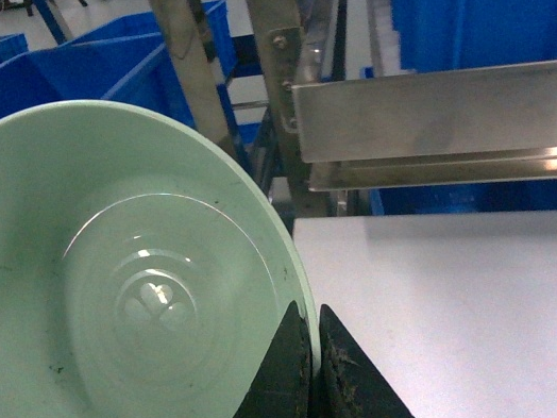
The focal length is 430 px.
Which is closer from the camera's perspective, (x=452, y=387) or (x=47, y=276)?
(x=47, y=276)

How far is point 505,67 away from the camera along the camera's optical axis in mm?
304

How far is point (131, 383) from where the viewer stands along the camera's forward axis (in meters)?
0.139

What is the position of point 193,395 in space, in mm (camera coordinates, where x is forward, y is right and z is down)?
(134, -27, 60)

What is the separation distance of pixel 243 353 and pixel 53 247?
0.075 meters

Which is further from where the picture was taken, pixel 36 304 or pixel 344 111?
pixel 344 111

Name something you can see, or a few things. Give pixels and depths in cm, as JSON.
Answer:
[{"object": "green bowl", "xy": [103, 306], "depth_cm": 14.3}]

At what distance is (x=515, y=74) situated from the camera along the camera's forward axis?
30.6 cm

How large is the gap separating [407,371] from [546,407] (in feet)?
0.330

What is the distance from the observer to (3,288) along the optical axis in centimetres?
13.9

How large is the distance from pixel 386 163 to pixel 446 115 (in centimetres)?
8.4

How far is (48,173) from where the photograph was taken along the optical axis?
0.412 feet

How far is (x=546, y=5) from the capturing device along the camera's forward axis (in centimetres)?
28.6

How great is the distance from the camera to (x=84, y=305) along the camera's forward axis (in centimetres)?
14.5

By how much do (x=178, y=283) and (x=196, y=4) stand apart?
358 millimetres

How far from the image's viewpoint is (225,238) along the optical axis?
5.09 inches

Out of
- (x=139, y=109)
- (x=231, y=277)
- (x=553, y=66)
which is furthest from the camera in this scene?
(x=553, y=66)

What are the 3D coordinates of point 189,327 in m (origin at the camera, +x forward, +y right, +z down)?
(0.135, -0.029, 0.038)
